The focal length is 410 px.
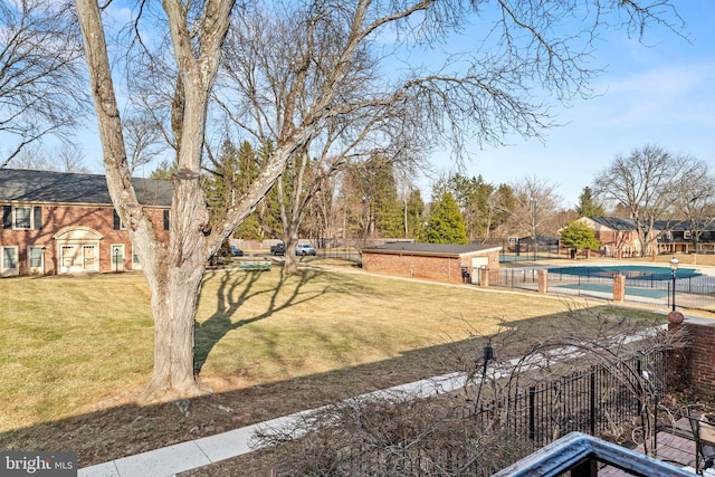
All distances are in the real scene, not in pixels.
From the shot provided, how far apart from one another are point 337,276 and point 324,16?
19.1 meters

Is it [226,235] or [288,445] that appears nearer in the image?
[288,445]

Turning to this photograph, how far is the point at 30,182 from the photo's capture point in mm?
27406

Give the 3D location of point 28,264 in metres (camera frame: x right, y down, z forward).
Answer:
(-20.33, 1.59, 25.56)

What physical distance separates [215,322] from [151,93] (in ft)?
34.6

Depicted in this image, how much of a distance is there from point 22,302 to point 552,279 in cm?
2902

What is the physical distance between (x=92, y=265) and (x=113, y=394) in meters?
24.3

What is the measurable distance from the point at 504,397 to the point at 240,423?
4041 mm

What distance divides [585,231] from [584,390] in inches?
1840

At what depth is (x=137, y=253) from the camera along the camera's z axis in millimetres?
7152

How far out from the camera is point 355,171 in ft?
79.6

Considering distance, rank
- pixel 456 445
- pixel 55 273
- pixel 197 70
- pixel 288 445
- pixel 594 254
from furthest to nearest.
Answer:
pixel 594 254, pixel 55 273, pixel 197 70, pixel 288 445, pixel 456 445

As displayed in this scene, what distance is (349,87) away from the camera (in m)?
16.0

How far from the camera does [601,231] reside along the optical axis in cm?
5628

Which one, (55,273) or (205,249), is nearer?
(205,249)

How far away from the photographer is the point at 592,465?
1061mm

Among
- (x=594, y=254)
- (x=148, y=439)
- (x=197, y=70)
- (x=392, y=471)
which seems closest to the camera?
(x=392, y=471)

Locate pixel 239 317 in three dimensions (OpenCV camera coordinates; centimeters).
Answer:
(-425, 286, 1493)

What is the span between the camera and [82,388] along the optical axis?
7.68 metres

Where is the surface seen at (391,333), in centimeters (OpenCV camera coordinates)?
(106, 297, 1293)

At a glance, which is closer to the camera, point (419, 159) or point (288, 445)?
point (288, 445)

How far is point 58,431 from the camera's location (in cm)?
607

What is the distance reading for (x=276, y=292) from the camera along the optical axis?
20.5 metres
